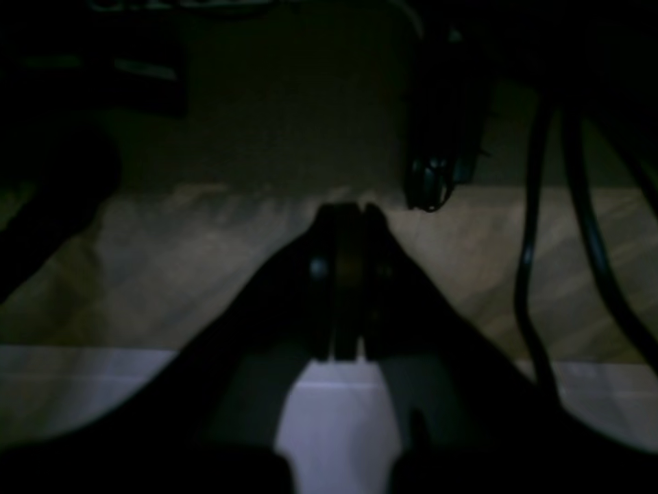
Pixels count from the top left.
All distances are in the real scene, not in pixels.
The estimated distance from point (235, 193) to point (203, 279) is 8.7 in.
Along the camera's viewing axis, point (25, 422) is 28.6 in out.
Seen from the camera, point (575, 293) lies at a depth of 30.0 in.
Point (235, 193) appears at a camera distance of 24.5 in.
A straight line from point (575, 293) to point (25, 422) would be 44.6 in long.
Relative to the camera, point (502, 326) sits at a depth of 31.5 in.
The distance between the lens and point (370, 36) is 18.5 in.
